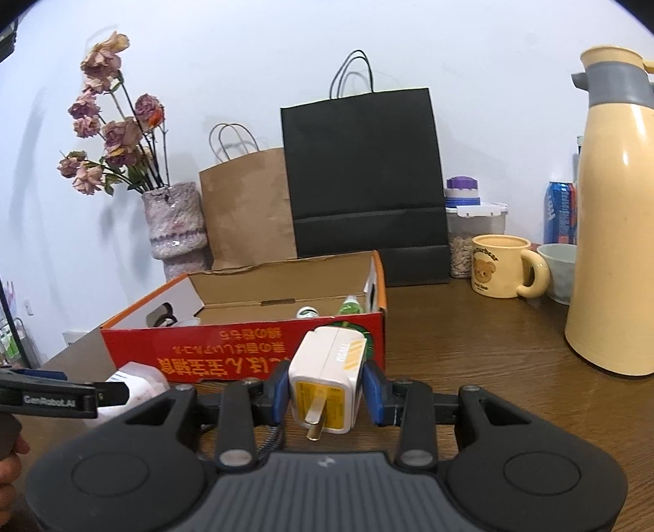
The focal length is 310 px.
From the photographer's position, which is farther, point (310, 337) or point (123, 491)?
point (310, 337)

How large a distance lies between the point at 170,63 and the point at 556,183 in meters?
0.94

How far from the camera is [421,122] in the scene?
444mm

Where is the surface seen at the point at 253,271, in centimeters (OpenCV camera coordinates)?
(-12.2, 0.9, 50.4)

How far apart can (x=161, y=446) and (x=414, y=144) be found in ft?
1.64

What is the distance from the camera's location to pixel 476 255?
0.43 meters

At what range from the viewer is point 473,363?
27.1 centimetres

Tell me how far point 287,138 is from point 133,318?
37.9 centimetres

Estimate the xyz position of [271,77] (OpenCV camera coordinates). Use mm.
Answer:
(-119, -415, 572)

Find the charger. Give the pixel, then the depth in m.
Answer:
[327, 381], 0.119 m

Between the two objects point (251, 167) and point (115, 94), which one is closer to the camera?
point (251, 167)

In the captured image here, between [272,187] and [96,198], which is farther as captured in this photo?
[96,198]

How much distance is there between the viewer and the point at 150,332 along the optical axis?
282 mm

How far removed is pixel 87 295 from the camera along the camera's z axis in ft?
2.87

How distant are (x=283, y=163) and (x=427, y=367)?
1.503 ft

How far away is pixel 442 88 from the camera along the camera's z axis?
51.7cm

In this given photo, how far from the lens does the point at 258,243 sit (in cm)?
59.7

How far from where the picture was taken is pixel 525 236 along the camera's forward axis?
0.56 m
